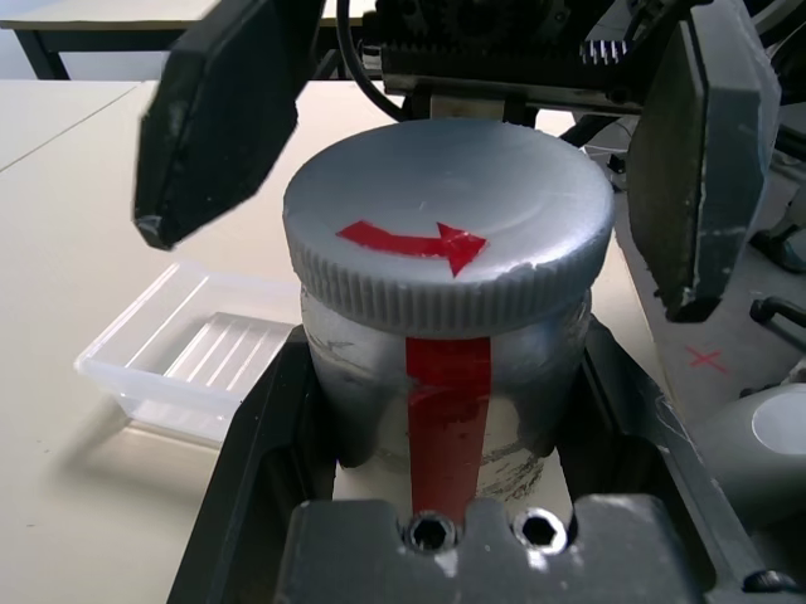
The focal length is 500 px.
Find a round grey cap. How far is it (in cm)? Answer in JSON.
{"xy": [432, 227], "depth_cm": 8.0}
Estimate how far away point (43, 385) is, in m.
0.274
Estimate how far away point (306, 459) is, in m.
0.092
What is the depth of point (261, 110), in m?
0.100
